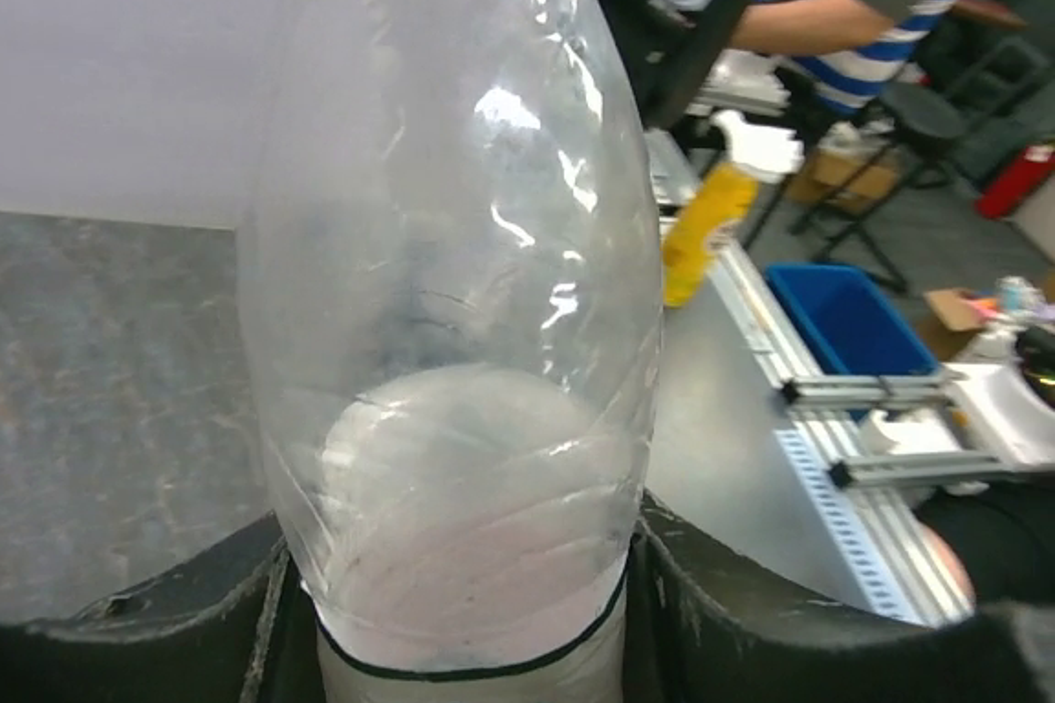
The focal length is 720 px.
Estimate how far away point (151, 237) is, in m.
0.707
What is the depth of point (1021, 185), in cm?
347.7
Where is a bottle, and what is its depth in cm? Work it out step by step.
Position in the image: (764, 152)
Edges: (696, 290), (762, 127)
Span in the image = √((762 - 696)² + (290 - 127)²) = 176 px
Real span ≈ 19.9 cm
Distance from the camera = focal length × real span / span in the image = 720 × 19.9 / 176 = 81.4 cm
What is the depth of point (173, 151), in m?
0.718
